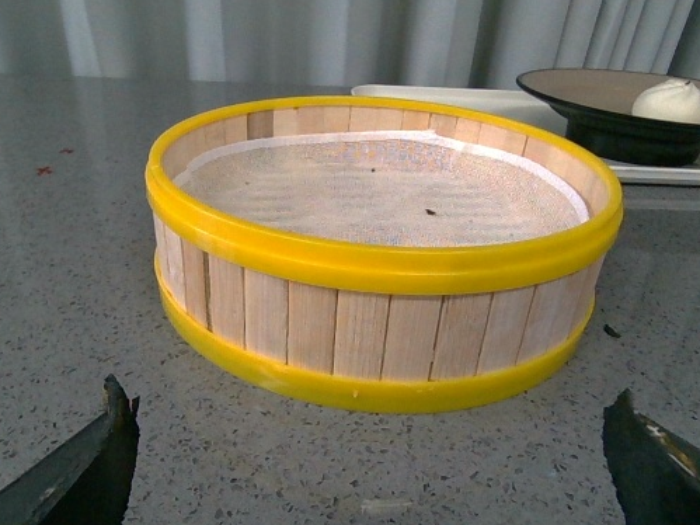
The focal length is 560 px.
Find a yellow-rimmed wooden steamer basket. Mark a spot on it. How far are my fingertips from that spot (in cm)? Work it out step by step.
Where the fingertips would meet: pixel (364, 423), depth ~ 10.2 cm
Yellow-rimmed wooden steamer basket: pixel (330, 322), depth ~ 19.3 cm
Ahead = object depth - fingertip depth = 19.3 - 10.2 = 9.1 cm
Right of the fingertips ~ -0.4 cm
Down from the fingertips ~ -1.6 cm
Total distance = sqrt(ahead**2 + right**2 + down**2) = sqrt(9.1**2 + (-0.4)**2 + (-1.6)**2) = 9.2 cm
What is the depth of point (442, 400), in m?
0.208
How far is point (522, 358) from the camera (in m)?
0.212
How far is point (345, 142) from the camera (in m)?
0.366
